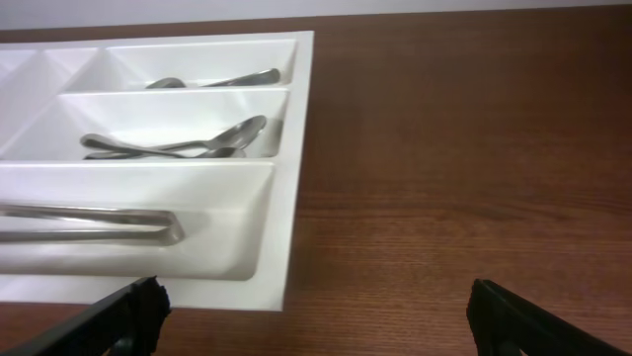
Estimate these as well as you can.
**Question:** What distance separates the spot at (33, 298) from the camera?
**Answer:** 18.0 centimeters

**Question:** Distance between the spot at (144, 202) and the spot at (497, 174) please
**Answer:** 31.1 centimeters

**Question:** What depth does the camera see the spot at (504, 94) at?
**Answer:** 36.3 centimeters

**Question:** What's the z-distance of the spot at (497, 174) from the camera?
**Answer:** 28.4 centimeters

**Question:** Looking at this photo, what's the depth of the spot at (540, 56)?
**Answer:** 41.2 centimeters

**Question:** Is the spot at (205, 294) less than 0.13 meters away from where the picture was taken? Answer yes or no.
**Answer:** No

